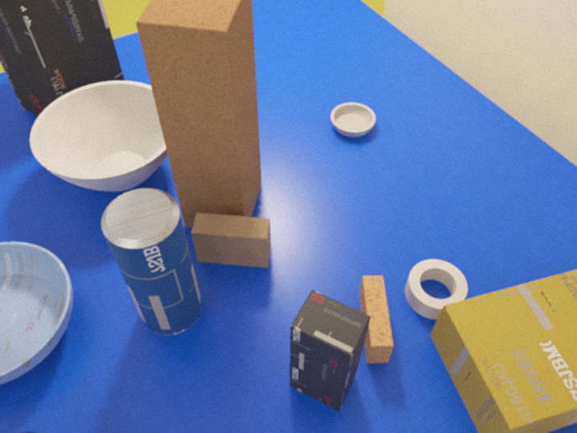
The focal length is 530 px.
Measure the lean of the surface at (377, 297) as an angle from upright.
90°.
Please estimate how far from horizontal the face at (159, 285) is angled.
90°.
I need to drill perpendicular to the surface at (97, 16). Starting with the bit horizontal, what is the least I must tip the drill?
0°.
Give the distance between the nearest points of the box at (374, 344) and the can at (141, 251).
5.5 inches.
